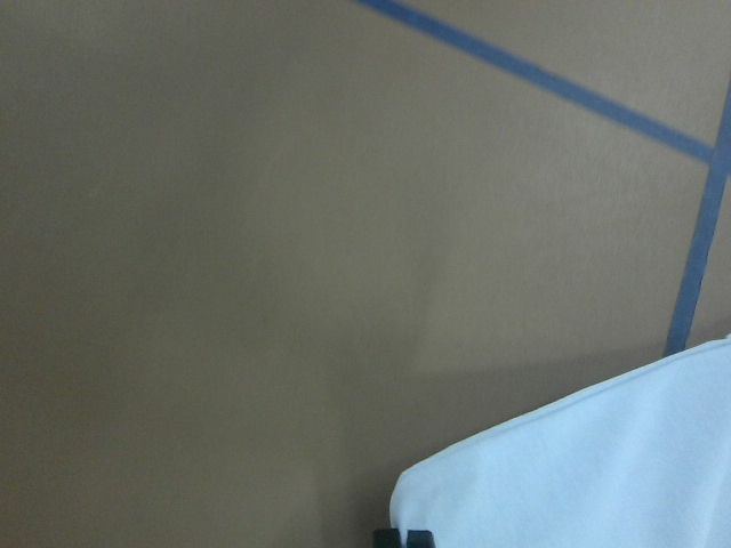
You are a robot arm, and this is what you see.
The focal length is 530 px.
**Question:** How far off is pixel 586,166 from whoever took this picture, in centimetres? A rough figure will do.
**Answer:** 25 cm

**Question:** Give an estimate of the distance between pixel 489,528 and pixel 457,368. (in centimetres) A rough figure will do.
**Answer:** 6 cm

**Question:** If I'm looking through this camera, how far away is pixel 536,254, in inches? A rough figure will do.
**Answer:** 9 in

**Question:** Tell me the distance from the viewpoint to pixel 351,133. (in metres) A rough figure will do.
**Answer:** 0.24 m

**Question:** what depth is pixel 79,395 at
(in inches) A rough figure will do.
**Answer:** 8 in

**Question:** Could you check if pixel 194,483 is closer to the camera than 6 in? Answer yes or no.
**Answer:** No

